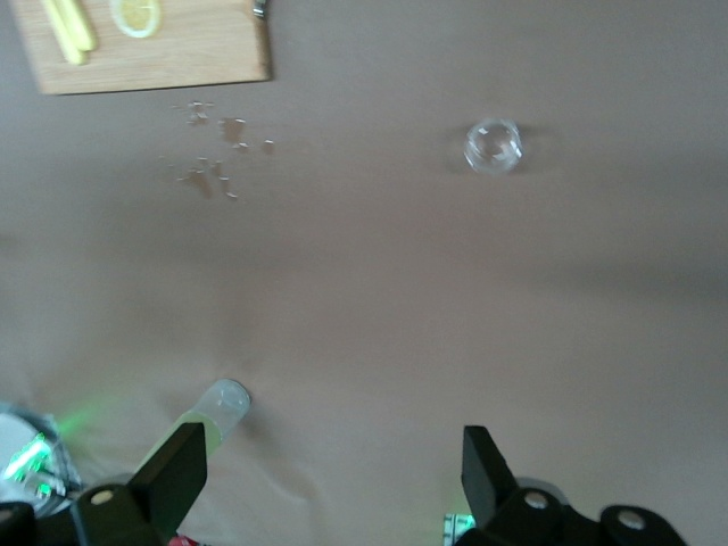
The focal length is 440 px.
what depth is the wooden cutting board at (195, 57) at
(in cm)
It's 50.2 centimetres away.
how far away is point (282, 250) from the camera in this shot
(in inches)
The camera is 23.3 inches from point (282, 250).
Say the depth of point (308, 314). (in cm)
It's about 61.9 centimetres away.
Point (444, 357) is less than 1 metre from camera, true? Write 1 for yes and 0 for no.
1
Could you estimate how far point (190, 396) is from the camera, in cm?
It's 76.9 centimetres away.
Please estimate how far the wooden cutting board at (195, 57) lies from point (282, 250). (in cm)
Around 25.0 centimetres, point to point.
